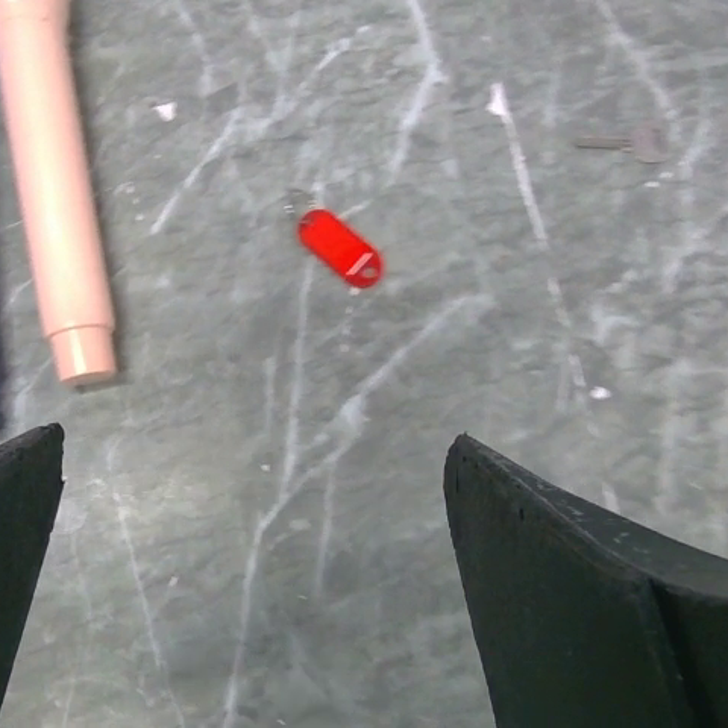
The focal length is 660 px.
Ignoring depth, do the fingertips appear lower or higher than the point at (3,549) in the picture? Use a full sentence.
The fingertips are higher in the picture.

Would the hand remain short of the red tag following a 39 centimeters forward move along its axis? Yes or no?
No.

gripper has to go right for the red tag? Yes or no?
Yes.

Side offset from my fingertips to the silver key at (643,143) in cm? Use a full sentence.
The side offset from the fingertips to the silver key at (643,143) works out to 20.1 centimeters to the right.

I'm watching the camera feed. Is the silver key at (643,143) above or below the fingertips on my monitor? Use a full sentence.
In the frame, the silver key at (643,143) is above the fingertips.

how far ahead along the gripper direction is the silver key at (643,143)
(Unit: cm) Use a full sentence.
For the fingertips to be even with the silver key at (643,143), the arm must advance 23.7 centimeters.

